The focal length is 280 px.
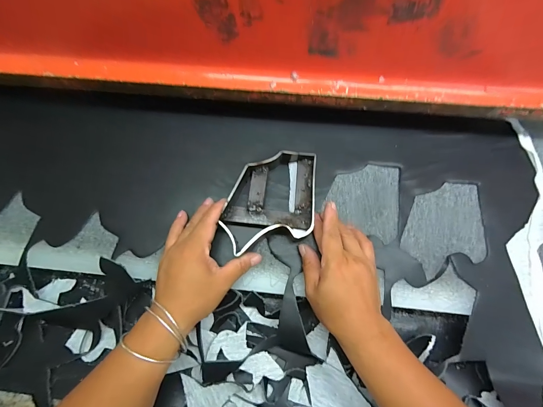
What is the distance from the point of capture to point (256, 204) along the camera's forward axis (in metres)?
0.360

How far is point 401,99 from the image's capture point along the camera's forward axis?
34.9 centimetres

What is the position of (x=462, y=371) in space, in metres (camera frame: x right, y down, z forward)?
(0.235, 0.208, 0.348)

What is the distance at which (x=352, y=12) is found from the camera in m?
0.272

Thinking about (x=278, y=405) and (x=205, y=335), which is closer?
(x=278, y=405)

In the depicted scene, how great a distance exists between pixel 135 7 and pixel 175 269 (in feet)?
0.937

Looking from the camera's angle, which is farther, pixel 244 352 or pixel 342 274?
pixel 244 352

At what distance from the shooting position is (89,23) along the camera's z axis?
322 millimetres

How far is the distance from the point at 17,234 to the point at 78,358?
178mm

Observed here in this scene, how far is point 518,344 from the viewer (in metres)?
0.328

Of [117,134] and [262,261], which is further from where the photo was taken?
[117,134]

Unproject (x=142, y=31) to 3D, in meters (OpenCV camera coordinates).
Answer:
(-0.147, -0.195, 0.319)

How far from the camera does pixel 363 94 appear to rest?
34.9 centimetres

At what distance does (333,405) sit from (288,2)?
1.406ft

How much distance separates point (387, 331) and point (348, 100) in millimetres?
270

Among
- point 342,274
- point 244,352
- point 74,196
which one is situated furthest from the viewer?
point 74,196

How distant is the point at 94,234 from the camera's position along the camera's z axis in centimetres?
36.8

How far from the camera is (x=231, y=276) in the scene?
12.80 inches

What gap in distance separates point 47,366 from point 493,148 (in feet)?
2.130

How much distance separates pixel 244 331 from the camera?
34.8 centimetres

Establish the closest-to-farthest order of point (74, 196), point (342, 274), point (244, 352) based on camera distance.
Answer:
point (342, 274), point (244, 352), point (74, 196)

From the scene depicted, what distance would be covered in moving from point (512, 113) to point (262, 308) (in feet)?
1.306

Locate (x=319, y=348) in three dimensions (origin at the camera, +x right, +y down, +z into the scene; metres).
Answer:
(0.059, 0.177, 0.344)
